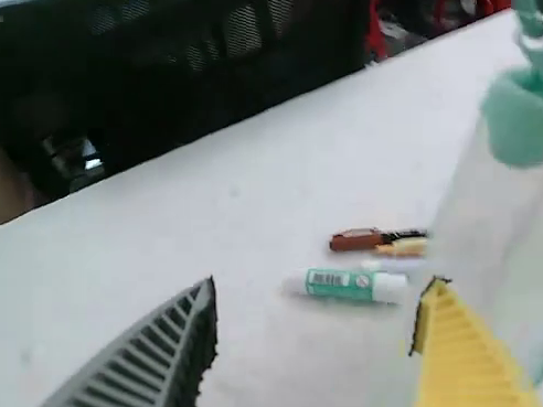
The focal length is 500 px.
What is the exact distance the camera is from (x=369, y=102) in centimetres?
54.0

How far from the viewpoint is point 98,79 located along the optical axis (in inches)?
23.84

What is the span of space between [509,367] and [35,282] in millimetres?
453

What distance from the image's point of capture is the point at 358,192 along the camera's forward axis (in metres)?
0.441

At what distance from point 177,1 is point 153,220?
0.252 m

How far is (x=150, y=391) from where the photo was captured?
8.8 cm

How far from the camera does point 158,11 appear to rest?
55.5 centimetres

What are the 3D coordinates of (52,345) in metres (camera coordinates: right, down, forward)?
(-0.177, 0.115, 0.397)

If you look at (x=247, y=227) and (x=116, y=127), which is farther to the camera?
(x=116, y=127)

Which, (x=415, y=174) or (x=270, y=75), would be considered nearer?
(x=415, y=174)

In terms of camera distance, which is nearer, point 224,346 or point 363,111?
point 224,346

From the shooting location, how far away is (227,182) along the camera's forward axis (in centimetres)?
49.6

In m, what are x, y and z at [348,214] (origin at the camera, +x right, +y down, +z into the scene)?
(0.065, 0.009, 0.424)

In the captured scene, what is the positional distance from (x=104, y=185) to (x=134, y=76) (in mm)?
156

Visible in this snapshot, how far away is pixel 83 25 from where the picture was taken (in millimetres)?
543

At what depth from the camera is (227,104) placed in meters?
0.684

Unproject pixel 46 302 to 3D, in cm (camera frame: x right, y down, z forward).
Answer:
(-19.9, 8.8, 43.5)

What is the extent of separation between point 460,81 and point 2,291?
501 millimetres

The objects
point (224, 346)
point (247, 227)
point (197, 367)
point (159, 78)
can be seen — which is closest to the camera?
point (197, 367)

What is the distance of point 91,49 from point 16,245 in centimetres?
23.8

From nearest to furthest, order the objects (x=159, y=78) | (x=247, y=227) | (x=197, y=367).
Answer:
(x=197, y=367) → (x=247, y=227) → (x=159, y=78)

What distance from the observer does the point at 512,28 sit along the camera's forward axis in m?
0.579
